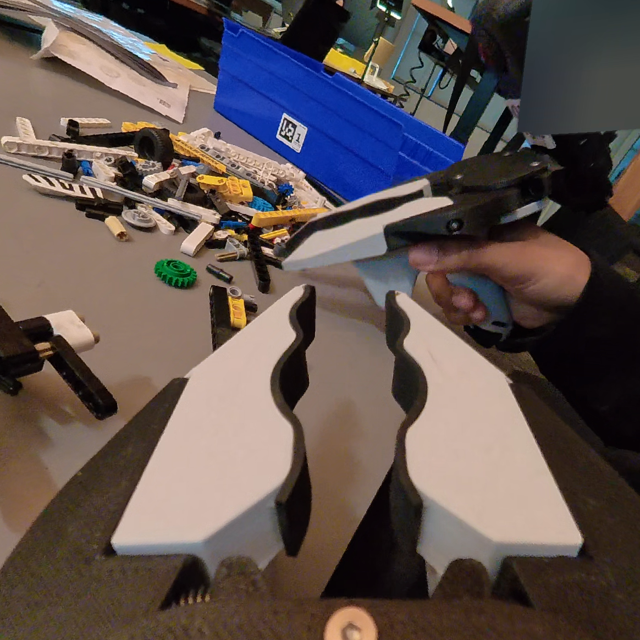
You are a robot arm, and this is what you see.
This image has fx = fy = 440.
(1) State how much farther from the camera the surface at column 340, row 268 is than the grey table at column 2, row 241.
A: 6.6 cm B: 13.3 cm
Solution: B
(2) The surface at column 627, row 510 or the blue bin at column 316, row 126, which one's closer?
A: the surface at column 627, row 510 B: the blue bin at column 316, row 126
Solution: A
(3) Tell me the distance from the viewpoint to the surface at column 225, row 221.
A: 180.6 cm B: 56.9 cm C: 101.4 cm D: 32.0 cm
Solution: D
(4) Estimate how far from the lens the surface at column 447, row 44 is.
A: 93.2 cm B: 376.7 cm C: 187.4 cm
Solution: C
(5) What is the Euclidean distance between the surface at column 340, row 268 and the grey table at column 2, row 241?
A: 21.2 cm B: 34.9 cm
Solution: A
(6) please estimate depth for the surface at column 343, row 480
A: 2.2 cm B: 9.0 cm C: 4.5 cm D: 18.2 cm
Solution: D
